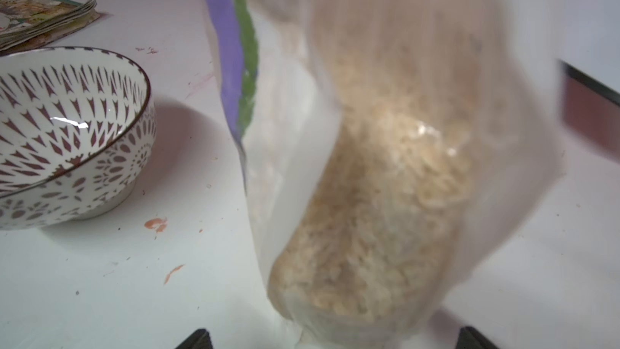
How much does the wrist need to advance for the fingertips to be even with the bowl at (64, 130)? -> 114 millimeters.
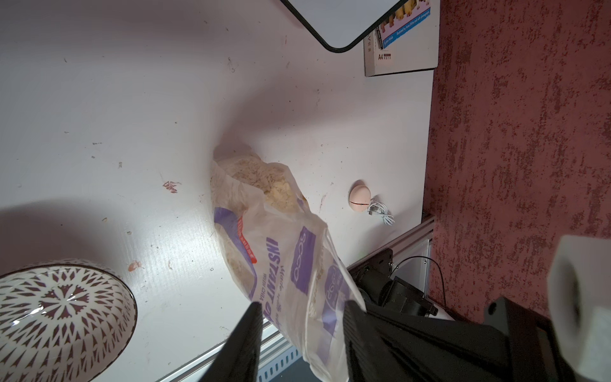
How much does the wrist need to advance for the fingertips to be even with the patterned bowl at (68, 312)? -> 74 millimeters.
